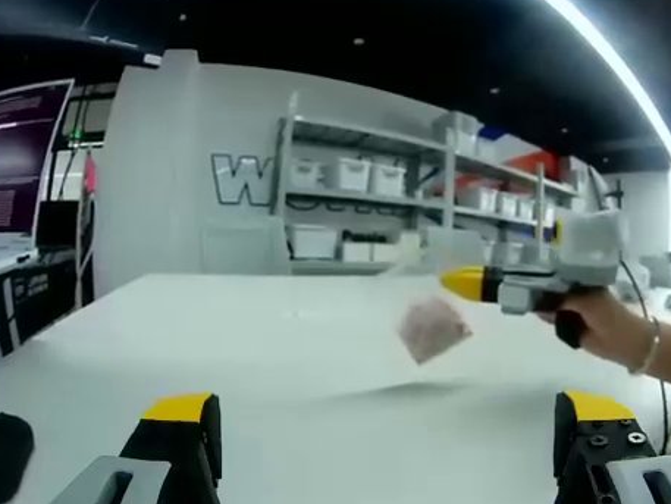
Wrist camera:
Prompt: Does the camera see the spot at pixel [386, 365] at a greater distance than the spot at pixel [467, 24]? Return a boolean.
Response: False

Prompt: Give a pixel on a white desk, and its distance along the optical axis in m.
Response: [292, 350], 0.44 m

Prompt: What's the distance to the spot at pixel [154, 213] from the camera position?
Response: As far as I can tell, the spot at pixel [154, 213] is 2.82 m from the camera.

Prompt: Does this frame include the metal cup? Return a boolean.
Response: False

